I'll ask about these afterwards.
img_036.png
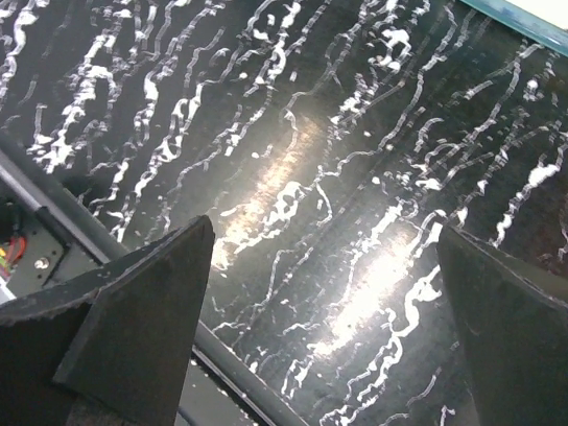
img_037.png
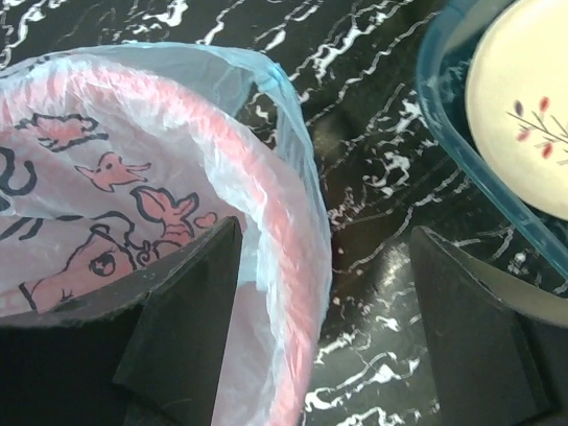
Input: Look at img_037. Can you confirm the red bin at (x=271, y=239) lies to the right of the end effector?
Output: no
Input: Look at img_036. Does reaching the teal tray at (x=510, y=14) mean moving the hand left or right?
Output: right
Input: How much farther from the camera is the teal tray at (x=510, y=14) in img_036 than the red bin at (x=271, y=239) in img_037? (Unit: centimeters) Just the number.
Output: 12.9
